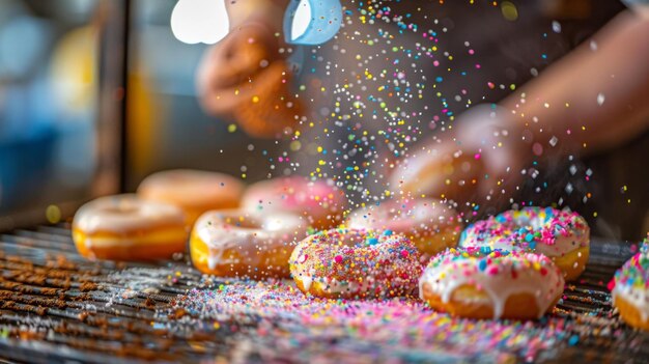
Query: Depth of the glazed donut at (491,283) from the viewer?
Result: Roughly 0.708 m.
Query: What is the range offset of pixel (309,192) behind the pink frosted donut at (356,264)?
Result: Roughly 0.166 m.
Query: What's the distance from my viewpoint to pixel (572,241)?
Result: Roughly 0.813 m.
Query: For this image, determine the depth of pixel (595,159).
Result: Roughly 0.931 m.
Query: Now find how far the pink frosted donut at (356,264) is from the glazed donut at (491,283).
Result: Roughly 0.099 m.
Query: Distance of pixel (391,147) from the lens?
Result: Roughly 0.856 m.
